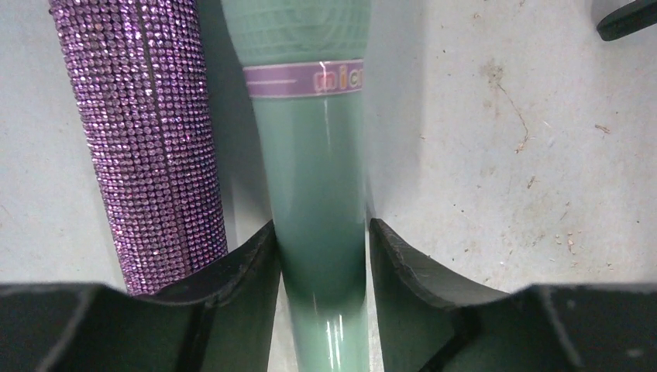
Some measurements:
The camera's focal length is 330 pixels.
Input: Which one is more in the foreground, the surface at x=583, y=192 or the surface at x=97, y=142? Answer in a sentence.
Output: The closer one is the surface at x=97, y=142.
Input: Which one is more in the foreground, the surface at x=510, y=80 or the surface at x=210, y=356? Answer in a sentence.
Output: The closer one is the surface at x=210, y=356.
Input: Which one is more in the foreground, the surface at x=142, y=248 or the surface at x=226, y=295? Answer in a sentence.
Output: The closer one is the surface at x=226, y=295.
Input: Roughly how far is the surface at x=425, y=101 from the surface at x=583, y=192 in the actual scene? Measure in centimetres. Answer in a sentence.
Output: The distance is about 8.7cm.
